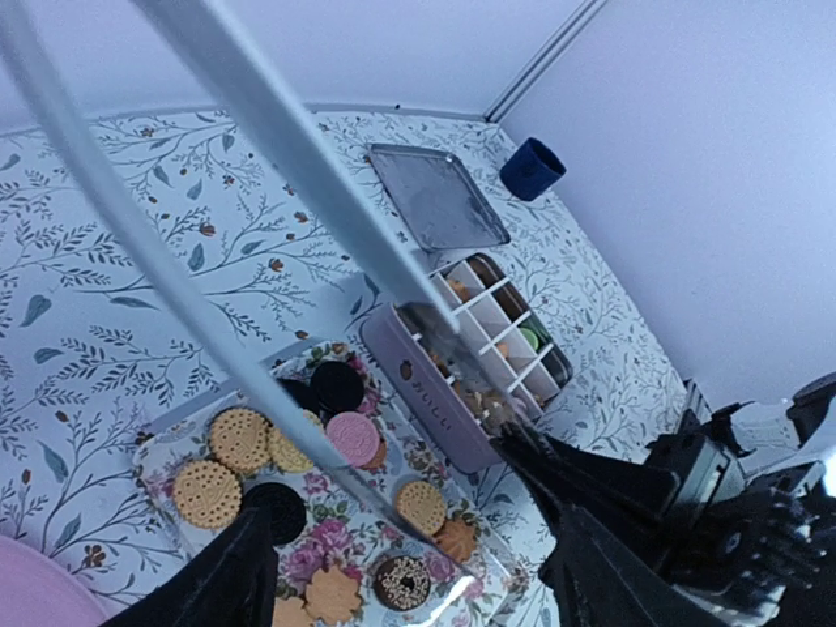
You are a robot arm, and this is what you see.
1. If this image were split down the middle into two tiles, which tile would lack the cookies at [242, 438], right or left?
right
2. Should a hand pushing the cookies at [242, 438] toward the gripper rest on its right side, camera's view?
no
